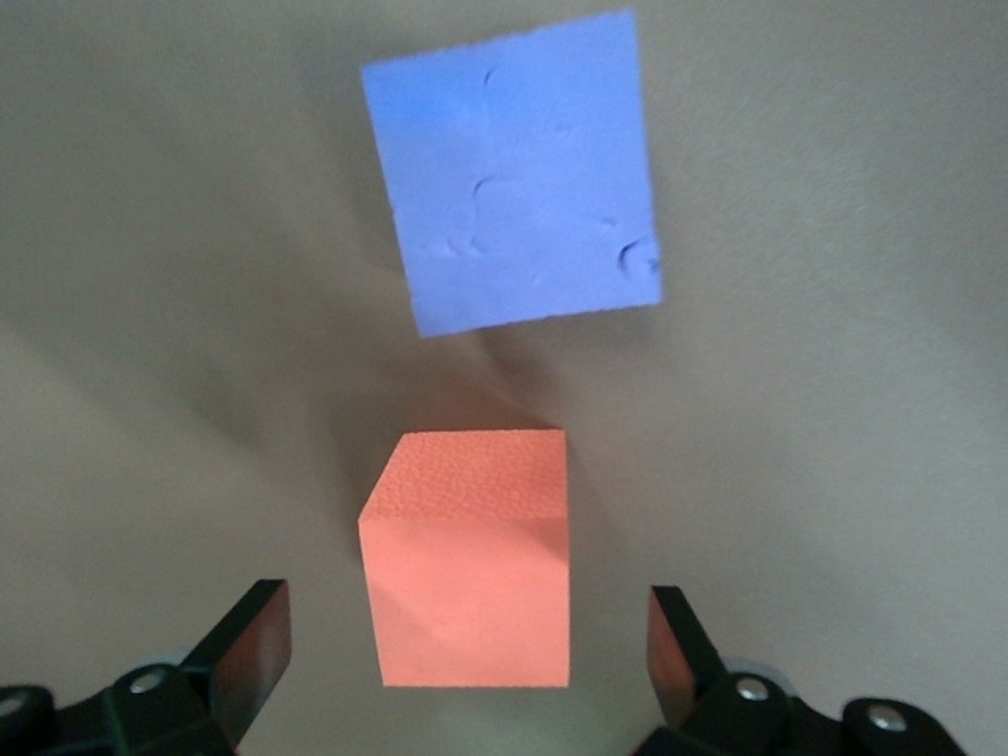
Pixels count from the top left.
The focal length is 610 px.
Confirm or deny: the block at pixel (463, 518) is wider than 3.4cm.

yes

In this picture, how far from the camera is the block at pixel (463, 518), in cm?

Its depth is about 16.0cm.

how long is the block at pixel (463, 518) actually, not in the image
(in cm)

8.0cm or so.

